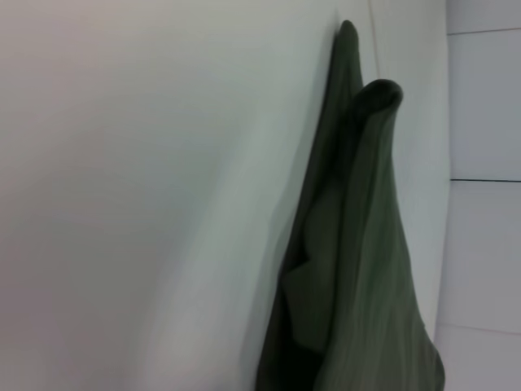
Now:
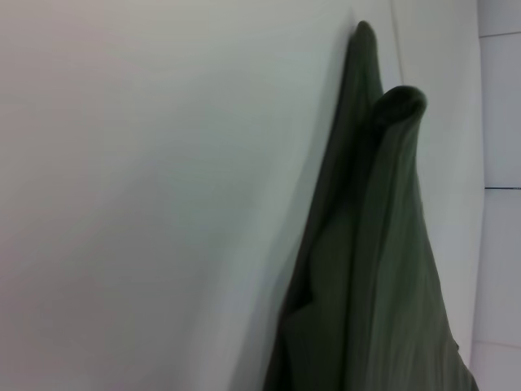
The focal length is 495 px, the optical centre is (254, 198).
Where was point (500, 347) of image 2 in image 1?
[462, 329]
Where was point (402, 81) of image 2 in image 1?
[379, 75]
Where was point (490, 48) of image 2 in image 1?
[457, 46]
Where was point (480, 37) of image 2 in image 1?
[448, 34]
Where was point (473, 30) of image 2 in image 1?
[442, 28]
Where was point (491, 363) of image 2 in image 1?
[454, 344]
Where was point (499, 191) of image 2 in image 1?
[463, 183]
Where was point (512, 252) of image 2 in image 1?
[475, 240]
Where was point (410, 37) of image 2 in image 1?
[386, 34]
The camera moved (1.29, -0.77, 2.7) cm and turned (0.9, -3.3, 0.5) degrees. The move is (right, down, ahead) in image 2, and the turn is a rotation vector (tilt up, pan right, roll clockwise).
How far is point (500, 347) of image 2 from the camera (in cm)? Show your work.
Match in image 1: (462, 329)
Lens distortion: small
Corrected for the turn = (462, 329) rotated by (-0.9, 3.3, -0.5) degrees = (499, 339)
Shift in y = 339 - 347 = -8 px, too small to triangulate
Estimated depth ≈ 92.2 cm
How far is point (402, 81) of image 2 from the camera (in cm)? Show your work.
Match in image 1: (379, 75)
Lens distortion: small
Corrected for the turn = (379, 75) rotated by (-0.9, 3.3, -0.5) degrees = (408, 80)
Shift in x = 408 - 402 = 6 px, too small to triangulate
Estimated depth ≈ 36.6 cm
